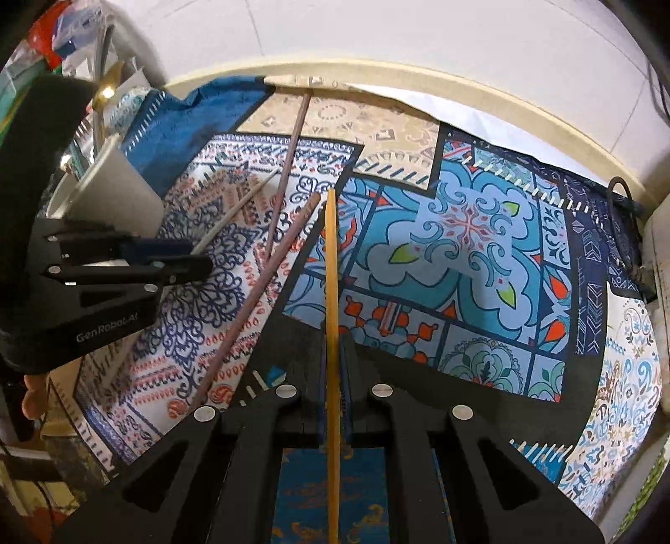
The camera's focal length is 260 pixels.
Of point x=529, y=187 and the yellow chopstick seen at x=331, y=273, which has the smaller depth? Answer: The yellow chopstick seen at x=331, y=273
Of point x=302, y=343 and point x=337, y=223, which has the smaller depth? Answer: Point x=302, y=343
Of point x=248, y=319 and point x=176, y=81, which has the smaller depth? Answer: Point x=248, y=319
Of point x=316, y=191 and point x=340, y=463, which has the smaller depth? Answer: Point x=340, y=463
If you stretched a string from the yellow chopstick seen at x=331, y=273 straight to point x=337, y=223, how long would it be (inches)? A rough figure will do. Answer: 2 inches
